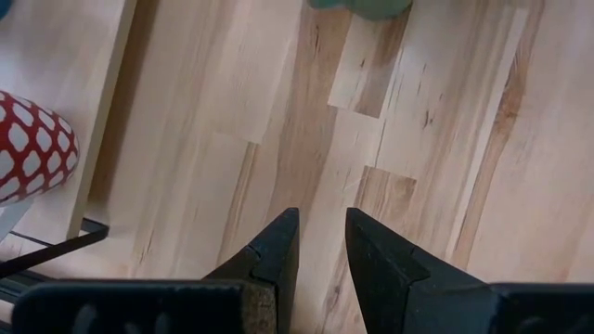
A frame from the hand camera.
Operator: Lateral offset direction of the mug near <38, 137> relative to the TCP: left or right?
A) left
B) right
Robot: A
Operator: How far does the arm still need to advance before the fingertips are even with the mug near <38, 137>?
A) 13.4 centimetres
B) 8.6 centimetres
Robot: B
